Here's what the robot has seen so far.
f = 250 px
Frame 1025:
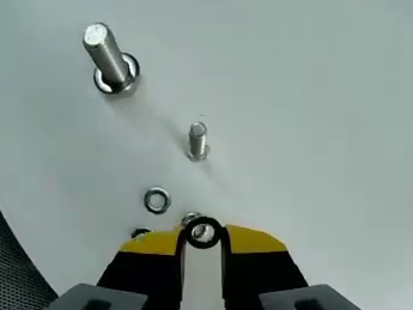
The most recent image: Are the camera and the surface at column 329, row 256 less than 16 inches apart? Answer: Yep
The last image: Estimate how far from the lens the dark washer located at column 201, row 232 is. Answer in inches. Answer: 5.3
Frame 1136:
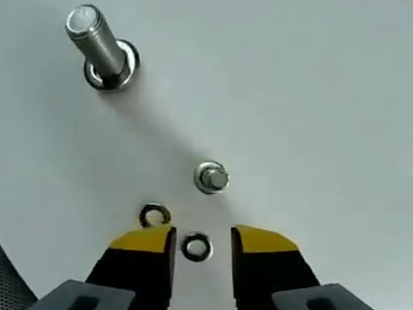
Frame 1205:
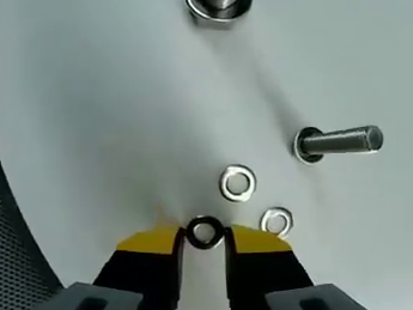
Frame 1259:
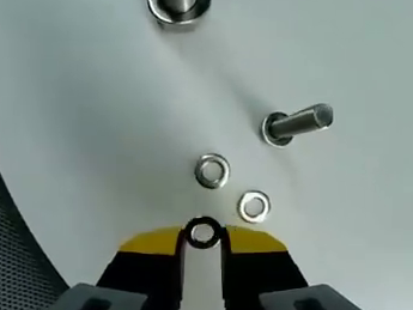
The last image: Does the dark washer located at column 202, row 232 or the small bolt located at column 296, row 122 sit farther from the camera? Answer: dark washer
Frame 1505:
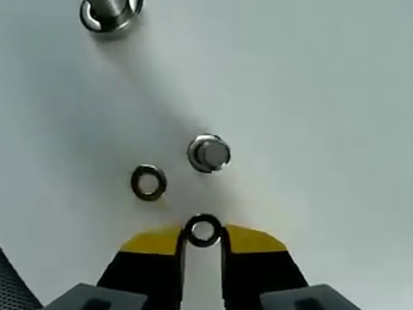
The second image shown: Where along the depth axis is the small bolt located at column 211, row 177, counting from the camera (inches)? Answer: 6.2
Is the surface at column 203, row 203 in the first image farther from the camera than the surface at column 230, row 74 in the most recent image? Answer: Yep
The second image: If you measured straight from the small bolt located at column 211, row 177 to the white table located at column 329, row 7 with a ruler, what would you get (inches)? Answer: 6.9
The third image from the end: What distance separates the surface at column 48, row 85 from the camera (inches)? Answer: 4.9
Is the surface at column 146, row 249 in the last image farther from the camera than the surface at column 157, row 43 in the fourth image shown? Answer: Nope
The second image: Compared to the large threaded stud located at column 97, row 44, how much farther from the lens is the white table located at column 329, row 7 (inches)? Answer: 2.7
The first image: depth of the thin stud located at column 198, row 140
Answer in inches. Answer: 5.3
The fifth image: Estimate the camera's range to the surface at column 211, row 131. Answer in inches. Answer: 5.3
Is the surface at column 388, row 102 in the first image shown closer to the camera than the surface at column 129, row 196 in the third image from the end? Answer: Nope
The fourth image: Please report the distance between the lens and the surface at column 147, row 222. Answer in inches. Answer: 5.5
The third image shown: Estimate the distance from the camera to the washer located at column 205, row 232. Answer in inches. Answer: 5.1
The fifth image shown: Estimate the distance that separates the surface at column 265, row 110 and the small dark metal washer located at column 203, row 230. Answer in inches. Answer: 2.9
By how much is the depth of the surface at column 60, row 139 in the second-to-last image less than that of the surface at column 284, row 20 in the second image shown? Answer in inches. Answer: 1.3
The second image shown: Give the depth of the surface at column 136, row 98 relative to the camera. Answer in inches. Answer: 6.2
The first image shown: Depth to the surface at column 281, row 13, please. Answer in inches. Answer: 8.4
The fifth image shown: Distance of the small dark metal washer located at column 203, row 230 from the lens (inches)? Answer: 5.2
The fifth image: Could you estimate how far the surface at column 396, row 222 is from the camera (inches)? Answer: 5.7
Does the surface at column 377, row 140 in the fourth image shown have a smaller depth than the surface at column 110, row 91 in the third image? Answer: Nope
